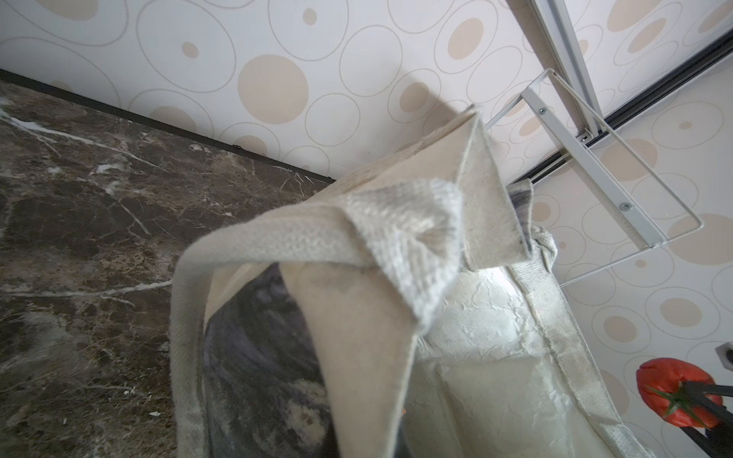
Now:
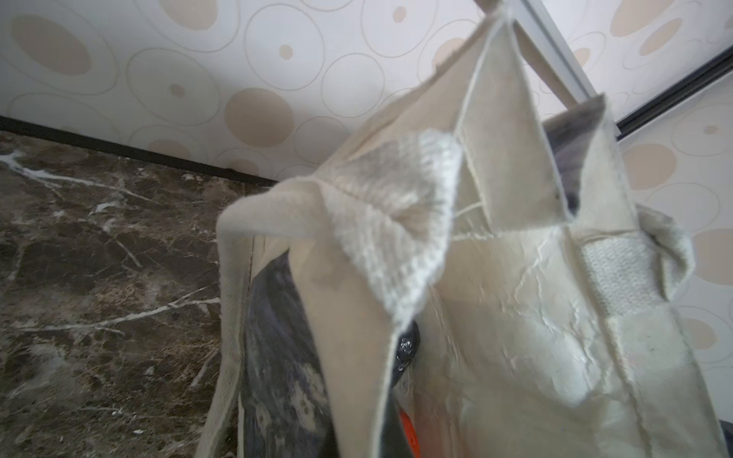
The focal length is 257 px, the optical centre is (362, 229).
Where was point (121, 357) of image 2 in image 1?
[131, 330]
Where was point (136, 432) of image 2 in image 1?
[153, 414]
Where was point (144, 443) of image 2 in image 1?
[162, 427]
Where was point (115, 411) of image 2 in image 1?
[127, 390]
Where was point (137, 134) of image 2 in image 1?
[139, 98]
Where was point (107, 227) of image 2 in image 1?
[110, 189]
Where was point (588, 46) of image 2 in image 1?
[587, 39]
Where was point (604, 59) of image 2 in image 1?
[598, 54]
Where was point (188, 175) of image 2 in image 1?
[195, 146]
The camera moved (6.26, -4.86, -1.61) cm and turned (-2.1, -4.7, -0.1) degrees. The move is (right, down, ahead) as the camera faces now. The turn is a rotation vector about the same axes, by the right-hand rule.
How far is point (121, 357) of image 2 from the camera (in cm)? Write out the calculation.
Same point in image 1: (131, 330)
Lens distortion: small, but non-square pixels can throw off triangulation
Depth by eye: about 26.7 cm
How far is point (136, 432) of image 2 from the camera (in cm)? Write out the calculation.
Same point in image 1: (153, 414)
Lens distortion: small, but non-square pixels can throw off triangulation
Depth by eye: about 24.8 cm
